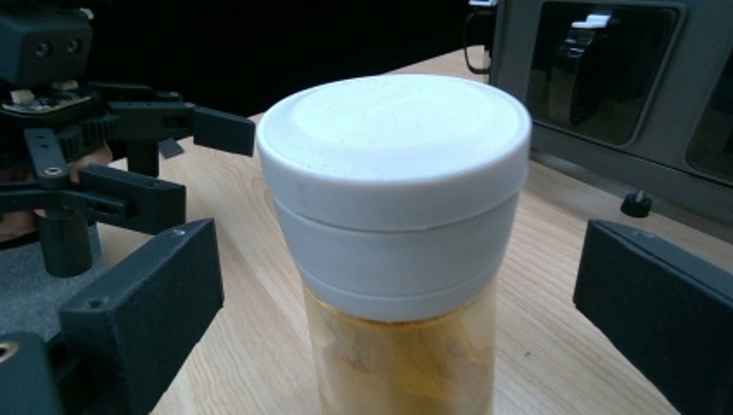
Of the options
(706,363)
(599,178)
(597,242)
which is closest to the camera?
(706,363)

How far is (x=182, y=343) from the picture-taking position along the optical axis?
74mm

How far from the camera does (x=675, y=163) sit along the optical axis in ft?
0.66

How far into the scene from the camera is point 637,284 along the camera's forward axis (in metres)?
0.08

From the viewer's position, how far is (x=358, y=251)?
63 mm

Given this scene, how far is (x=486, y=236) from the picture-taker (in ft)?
0.22

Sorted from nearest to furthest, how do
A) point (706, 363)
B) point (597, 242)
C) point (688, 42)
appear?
1. point (706, 363)
2. point (597, 242)
3. point (688, 42)

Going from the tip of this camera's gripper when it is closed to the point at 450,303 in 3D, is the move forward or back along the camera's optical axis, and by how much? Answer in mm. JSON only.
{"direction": "back", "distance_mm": 39}

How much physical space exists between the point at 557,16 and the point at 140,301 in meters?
0.26

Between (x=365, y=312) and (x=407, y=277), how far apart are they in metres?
0.01

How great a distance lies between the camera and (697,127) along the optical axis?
185 millimetres

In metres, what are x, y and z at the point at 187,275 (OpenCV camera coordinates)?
(-0.036, 0.014, 0.076)

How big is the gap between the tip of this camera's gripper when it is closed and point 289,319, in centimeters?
11.8

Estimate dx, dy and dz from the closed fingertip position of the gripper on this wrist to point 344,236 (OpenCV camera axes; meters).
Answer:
(-0.012, -0.004, -0.051)

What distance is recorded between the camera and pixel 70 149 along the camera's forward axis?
18.3 cm

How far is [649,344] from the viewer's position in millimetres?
74

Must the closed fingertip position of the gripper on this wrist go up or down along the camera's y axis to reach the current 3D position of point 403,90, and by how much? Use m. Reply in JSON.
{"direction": "up", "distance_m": 0.033}

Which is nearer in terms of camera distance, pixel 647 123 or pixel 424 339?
pixel 424 339

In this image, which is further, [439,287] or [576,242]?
[576,242]

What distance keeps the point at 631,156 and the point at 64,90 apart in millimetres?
322

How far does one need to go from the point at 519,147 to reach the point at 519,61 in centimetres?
22.7

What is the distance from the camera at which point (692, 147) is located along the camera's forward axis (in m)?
0.19

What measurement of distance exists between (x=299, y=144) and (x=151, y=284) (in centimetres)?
3.6

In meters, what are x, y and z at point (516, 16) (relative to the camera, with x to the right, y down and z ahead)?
(0.099, -0.127, 0.245)

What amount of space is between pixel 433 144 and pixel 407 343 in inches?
1.79

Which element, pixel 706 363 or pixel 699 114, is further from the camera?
pixel 699 114

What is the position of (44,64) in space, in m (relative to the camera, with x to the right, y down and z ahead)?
(-0.160, -0.072, 0.186)
